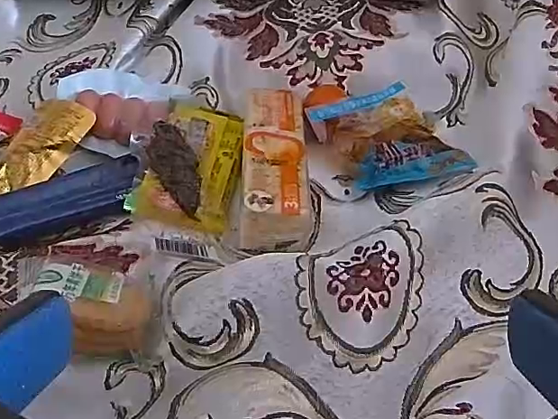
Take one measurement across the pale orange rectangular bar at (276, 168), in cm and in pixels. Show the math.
Real span ≈ 3.4 cm
Endpoints: (242, 171), (306, 167)
Span in the image = √((306 - 242)² + (171 - 167)²) = 64 px
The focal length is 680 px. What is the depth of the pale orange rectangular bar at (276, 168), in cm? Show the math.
Depth = focal length × real span / span in the image = 680 × 3.4 / 64 = 36.1 cm
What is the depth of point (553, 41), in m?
0.410
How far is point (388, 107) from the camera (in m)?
0.428
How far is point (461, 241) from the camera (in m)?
0.319
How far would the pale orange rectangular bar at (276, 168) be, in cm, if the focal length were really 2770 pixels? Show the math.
Depth = focal length × real span / span in the image = 2770 × 3.4 / 64 = 147.2 cm
